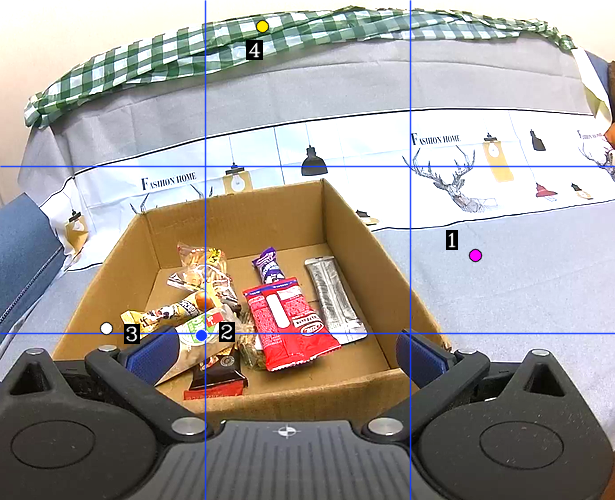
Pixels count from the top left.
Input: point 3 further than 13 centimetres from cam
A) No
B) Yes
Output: B
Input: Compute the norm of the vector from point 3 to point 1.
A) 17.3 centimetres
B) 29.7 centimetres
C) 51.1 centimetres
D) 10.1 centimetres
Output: C
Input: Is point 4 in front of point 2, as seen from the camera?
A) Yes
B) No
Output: B
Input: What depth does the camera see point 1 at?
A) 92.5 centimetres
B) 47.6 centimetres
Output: B
